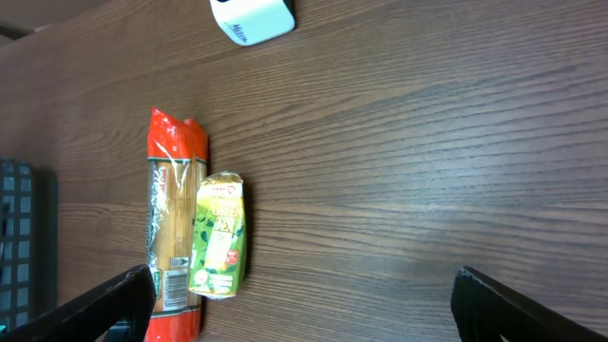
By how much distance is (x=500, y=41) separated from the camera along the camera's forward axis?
0.287 m

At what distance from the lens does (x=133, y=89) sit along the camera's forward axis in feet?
1.664

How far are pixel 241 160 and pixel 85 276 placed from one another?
0.351 m

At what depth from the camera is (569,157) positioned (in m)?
0.255

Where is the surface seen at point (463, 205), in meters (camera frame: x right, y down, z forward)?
(0.150, 0.033, 0.284)

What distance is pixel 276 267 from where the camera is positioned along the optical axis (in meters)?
0.356

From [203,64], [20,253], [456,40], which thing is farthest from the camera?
[20,253]

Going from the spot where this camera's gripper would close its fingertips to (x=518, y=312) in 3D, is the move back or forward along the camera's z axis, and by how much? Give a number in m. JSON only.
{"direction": "back", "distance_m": 0.029}

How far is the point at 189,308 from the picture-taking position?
14.18 inches

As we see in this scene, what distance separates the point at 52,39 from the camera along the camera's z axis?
25.29 inches

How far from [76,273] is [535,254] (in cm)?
63.4

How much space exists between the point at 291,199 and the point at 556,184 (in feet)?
0.818

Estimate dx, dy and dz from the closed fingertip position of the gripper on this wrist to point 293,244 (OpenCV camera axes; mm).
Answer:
(-9, 50, 256)

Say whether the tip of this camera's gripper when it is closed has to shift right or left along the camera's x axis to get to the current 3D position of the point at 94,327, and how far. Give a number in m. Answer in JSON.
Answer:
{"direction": "left", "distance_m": 0.047}

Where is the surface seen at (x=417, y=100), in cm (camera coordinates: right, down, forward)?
(11.8, -7.1, 31.3)

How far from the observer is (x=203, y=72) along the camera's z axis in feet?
1.456

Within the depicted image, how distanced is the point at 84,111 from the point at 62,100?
8.5 cm

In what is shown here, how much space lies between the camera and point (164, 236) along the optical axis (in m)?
0.362

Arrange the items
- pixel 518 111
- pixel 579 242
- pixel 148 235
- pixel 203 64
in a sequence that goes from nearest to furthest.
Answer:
pixel 579 242, pixel 518 111, pixel 148 235, pixel 203 64

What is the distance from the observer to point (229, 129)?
41.1 cm

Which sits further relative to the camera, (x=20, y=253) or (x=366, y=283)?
(x=20, y=253)

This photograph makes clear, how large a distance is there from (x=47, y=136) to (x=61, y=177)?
10.8cm

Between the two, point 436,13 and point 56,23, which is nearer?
point 436,13

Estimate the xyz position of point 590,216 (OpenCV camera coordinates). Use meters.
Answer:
(0.232, 0.037, 0.245)

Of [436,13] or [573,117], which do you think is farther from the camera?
[436,13]

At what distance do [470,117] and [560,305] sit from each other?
0.172 meters

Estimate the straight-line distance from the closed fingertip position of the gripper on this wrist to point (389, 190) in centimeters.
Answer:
23.7
